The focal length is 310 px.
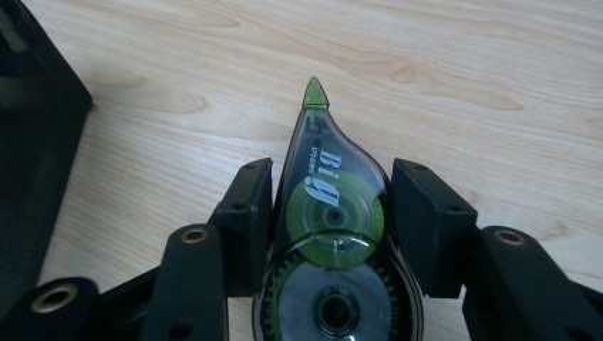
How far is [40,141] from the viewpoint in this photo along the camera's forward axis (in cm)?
12.1

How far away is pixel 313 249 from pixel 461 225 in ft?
0.115

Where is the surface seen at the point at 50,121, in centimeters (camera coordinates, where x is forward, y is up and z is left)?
(12.7, 2.1, 10.4)

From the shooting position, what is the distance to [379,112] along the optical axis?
0.498ft

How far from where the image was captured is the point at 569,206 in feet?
0.410

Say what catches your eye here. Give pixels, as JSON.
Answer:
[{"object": "clear correction tape dispenser", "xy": [330, 213]}]

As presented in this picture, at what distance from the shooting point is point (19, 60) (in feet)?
0.363

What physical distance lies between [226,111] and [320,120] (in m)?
0.074

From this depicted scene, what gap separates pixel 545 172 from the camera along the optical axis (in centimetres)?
13.3

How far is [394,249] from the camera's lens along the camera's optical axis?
79 millimetres

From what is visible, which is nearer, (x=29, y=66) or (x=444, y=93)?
(x=29, y=66)

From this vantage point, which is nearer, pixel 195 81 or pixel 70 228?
pixel 70 228

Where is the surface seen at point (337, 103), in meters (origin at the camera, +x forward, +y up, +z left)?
(0.156, 0.035, -0.019)

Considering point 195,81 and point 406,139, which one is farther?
point 195,81

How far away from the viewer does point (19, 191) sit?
0.362ft

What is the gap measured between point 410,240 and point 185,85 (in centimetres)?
13.9

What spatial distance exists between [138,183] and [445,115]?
0.147m

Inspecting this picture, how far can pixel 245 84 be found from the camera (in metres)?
0.165
